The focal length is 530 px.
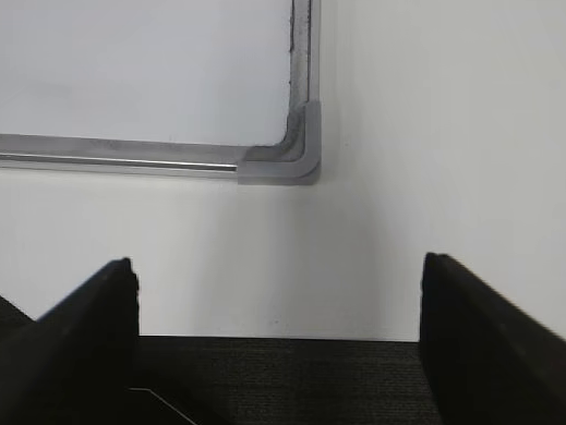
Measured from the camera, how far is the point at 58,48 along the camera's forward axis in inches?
12.46

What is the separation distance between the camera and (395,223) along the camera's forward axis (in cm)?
30.3

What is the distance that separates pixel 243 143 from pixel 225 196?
3.3cm

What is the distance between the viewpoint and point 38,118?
0.306 metres

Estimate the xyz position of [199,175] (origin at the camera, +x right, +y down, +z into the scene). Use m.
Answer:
(-0.048, -0.021, 0.305)

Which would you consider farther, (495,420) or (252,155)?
(252,155)

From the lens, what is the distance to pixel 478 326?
3.61 inches

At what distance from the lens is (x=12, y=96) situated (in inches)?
12.16

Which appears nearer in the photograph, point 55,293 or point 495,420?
point 495,420

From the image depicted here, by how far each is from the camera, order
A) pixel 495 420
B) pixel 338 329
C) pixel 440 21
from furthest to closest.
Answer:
pixel 440 21 → pixel 338 329 → pixel 495 420

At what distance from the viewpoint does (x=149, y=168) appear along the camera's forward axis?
0.300 m

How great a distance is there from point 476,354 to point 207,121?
0.240 meters

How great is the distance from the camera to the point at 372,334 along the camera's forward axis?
288mm

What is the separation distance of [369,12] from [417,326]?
7.60 inches

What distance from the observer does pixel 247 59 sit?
12.50 inches

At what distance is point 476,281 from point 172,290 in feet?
0.694

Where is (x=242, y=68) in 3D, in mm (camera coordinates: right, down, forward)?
(-24, -87, 316)

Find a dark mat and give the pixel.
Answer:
(292, 398)
